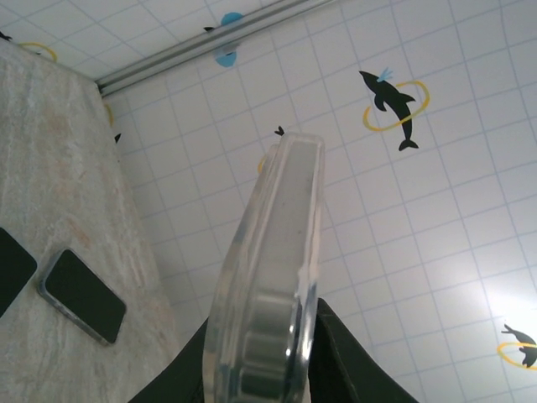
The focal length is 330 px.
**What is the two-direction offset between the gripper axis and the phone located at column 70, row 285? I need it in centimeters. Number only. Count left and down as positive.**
26.3, 22.1

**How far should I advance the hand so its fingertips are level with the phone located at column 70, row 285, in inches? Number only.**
10.2

